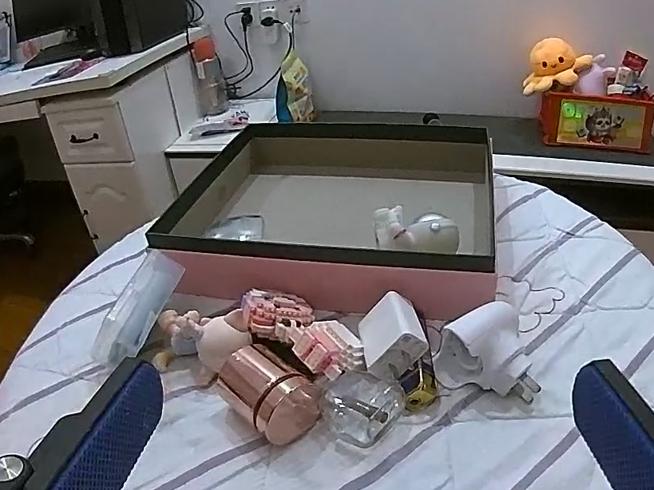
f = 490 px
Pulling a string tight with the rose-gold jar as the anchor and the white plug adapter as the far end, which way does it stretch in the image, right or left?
right
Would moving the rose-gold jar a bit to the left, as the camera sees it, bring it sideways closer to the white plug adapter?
no
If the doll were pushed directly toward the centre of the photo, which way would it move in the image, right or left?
right
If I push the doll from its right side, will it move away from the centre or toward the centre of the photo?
away from the centre
